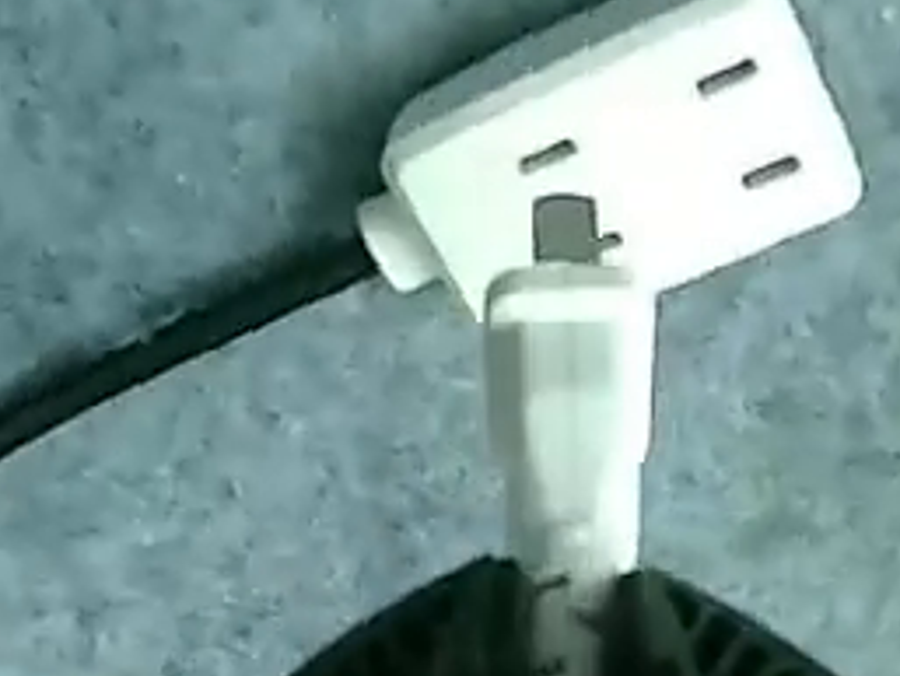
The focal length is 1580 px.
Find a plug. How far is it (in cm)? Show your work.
Pixel: (681, 103)
Edge pixels: (378, 263), (816, 67)
Size in the image = √((816 - 378)² + (263 - 67)²) = 480 px
Physical size ≈ 5.6 cm
Distance = focal length · physical size / size in the image = 1580 · 5.6 / 480 = 18.4 cm
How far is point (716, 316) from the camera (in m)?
0.201
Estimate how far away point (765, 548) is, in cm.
21.3
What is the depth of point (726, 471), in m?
0.209
